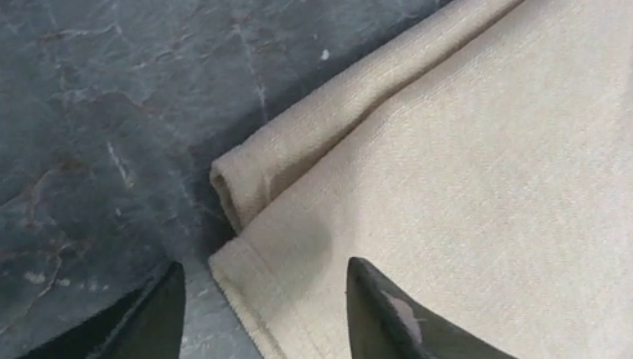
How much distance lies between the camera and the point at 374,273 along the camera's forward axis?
13.2 centimetres

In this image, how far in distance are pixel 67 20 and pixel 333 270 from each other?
10.4 centimetres

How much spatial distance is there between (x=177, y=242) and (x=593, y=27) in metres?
0.169

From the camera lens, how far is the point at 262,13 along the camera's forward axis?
148mm

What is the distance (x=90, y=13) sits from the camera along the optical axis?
124mm

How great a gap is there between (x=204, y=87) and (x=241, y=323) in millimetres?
70

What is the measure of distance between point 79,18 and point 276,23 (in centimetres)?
5.1

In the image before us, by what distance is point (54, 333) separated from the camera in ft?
0.437

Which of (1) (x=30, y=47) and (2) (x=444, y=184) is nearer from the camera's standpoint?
(1) (x=30, y=47)

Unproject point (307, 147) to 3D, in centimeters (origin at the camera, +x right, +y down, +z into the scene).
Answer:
(-0.3, -0.9, 15.8)

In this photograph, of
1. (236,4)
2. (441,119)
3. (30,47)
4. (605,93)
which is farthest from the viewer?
(605,93)

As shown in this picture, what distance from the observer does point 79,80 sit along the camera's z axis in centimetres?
12.5

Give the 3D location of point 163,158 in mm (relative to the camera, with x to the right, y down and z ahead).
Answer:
(-40, -5, 140)

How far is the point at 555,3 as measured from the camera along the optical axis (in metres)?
0.197

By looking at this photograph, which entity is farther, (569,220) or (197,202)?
(569,220)

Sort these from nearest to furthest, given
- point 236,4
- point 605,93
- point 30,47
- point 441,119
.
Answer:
point 30,47 → point 236,4 → point 441,119 → point 605,93

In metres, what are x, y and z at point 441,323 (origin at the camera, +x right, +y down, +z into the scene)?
(0.022, 0.026, 0.100)

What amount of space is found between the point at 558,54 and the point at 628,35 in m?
0.042

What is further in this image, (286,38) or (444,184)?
(444,184)

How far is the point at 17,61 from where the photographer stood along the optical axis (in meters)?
0.117

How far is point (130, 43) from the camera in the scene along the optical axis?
0.130 meters

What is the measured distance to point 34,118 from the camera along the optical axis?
0.121 metres

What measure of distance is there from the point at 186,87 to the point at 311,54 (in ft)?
0.125
